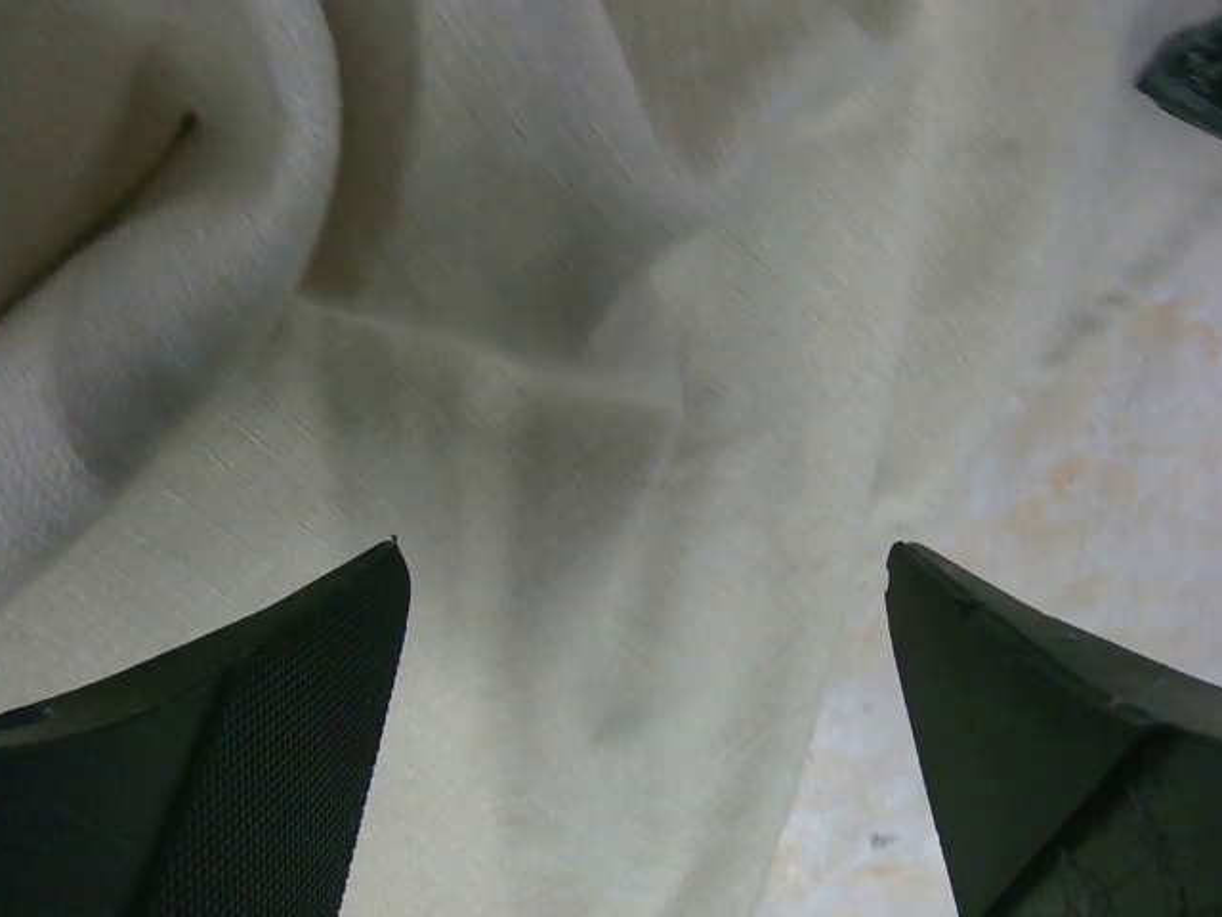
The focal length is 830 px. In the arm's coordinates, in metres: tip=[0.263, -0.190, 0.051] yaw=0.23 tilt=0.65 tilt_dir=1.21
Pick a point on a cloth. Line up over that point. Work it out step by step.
Cloth: at (569, 287)
Spot straight below the gripper: (579, 492)
Offset right in the image ≈ -0.002 m
Offset up in the image ≈ 0.045 m
Image right, in the arm's axes = (cos(yaw), sin(yaw)) = (cos(0.23), sin(0.23)) = (0.974, 0.228)
Image up, in the arm's axes = (-sin(yaw), cos(yaw)) = (-0.228, 0.974)
Move = offset right · image right + offset up · image up = -0.002 · (0.974, 0.228) + 0.045 · (-0.228, 0.974) = (-0.012, 0.043) m
New position = tip + move = (0.263, -0.190) + (-0.012, 0.043) = (0.251, -0.147) m
Length of the move = √((-0.012)² + 0.043²) = 0.045 m
Lined up before the move (within 0.02 m)? 0.045 ≥ 0.02, so no
